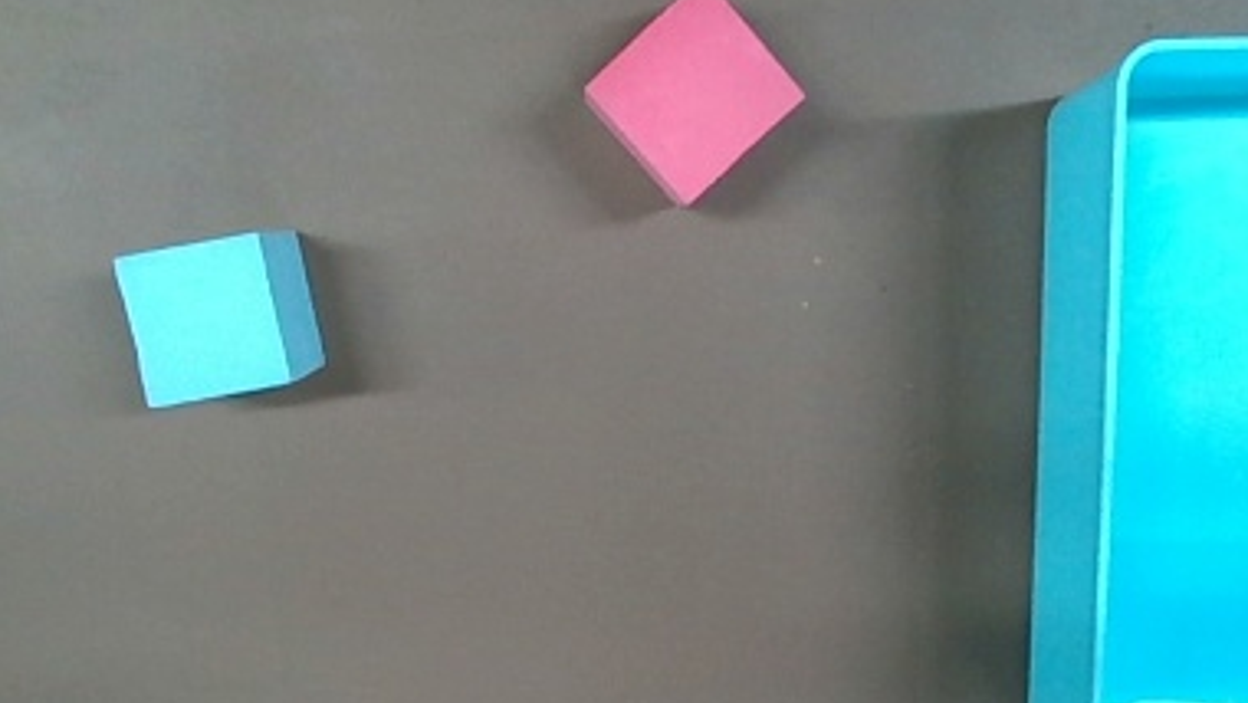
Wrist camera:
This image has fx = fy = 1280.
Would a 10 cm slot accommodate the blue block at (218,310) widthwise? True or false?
True.

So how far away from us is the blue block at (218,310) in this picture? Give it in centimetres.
47.9 cm.

